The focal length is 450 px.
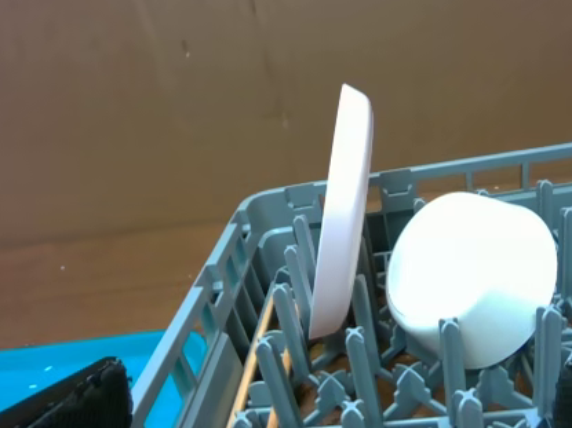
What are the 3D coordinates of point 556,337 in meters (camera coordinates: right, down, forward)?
(0.146, 0.067, 0.224)

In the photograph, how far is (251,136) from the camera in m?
0.622

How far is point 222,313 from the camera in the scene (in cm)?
33.8

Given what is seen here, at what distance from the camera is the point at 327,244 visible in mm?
245

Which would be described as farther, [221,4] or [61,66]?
[61,66]

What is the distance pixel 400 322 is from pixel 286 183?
385 millimetres

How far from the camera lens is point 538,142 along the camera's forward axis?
1.793 ft

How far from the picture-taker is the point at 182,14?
57.1cm

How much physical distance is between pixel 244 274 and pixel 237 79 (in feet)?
0.986

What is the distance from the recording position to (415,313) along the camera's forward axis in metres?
0.271

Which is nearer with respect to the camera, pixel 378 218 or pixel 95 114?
pixel 378 218

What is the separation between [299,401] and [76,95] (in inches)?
20.76

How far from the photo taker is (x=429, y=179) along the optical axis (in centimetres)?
41.1

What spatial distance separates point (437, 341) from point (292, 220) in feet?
0.745

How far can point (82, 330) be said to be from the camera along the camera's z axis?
1.641 ft

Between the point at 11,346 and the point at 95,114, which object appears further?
the point at 95,114

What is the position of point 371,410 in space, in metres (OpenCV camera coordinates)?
(0.052, 0.119, 0.262)
